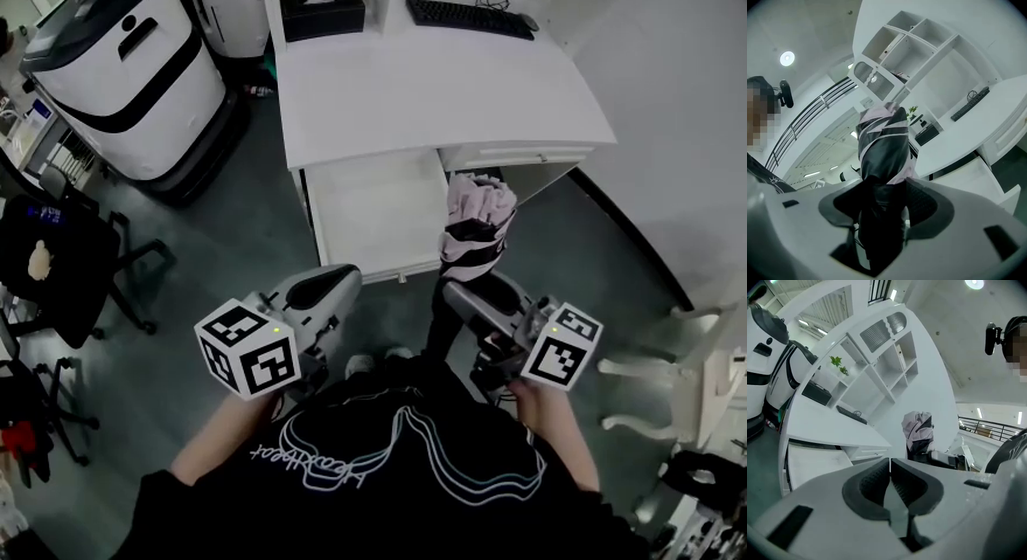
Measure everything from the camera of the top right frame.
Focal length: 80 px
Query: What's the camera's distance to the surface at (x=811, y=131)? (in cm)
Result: 176.0 cm
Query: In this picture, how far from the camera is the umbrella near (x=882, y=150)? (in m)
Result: 0.098 m
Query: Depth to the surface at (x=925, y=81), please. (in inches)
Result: 28.6 in
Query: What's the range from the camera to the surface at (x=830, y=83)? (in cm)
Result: 235.2 cm
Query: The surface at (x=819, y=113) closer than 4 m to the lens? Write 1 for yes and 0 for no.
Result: 1
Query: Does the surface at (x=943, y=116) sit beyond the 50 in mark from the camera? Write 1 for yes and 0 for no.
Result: 0
